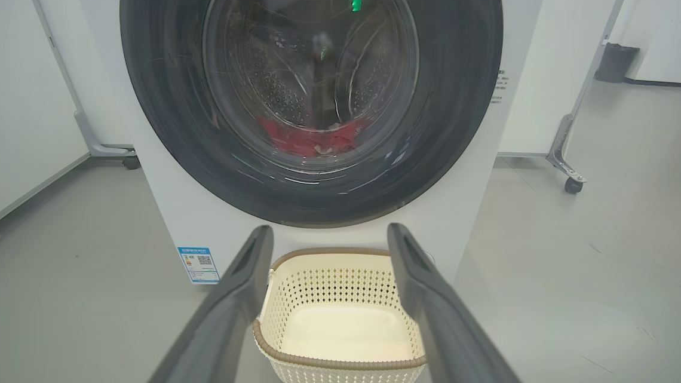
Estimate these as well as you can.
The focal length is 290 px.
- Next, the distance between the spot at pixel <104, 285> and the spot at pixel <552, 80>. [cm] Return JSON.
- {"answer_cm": 139.1}
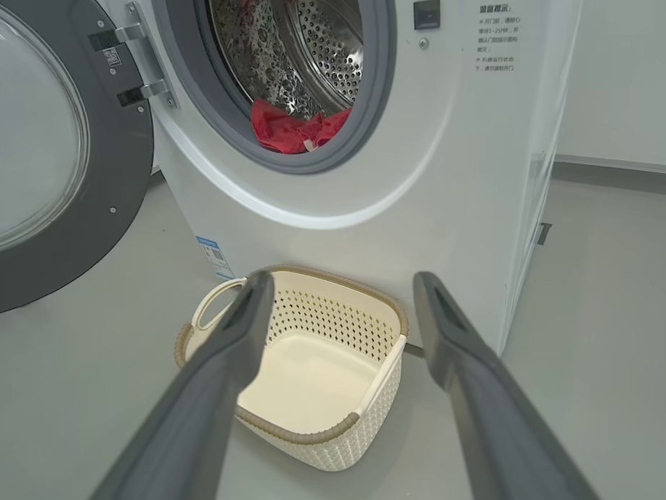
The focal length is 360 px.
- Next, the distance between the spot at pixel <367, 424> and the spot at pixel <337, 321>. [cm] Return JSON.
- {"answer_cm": 19.1}
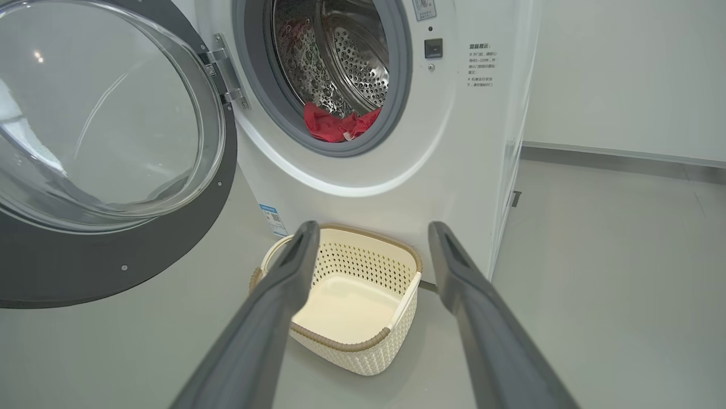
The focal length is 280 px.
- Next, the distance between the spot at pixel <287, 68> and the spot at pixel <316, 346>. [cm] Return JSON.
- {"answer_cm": 51.8}
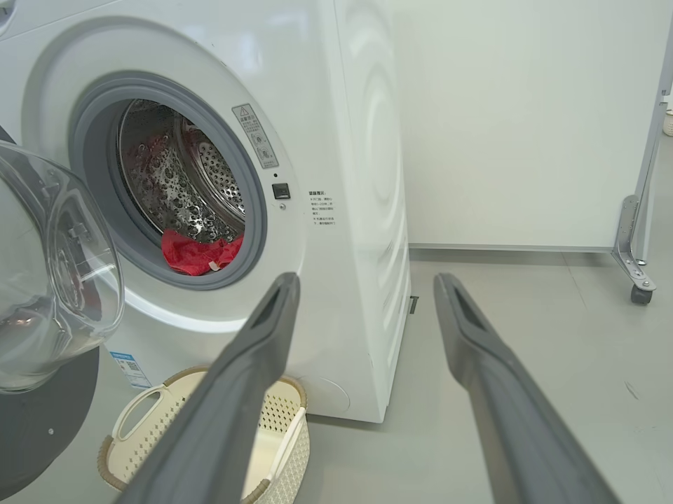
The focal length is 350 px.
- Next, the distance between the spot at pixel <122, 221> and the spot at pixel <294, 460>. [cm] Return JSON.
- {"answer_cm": 47.4}
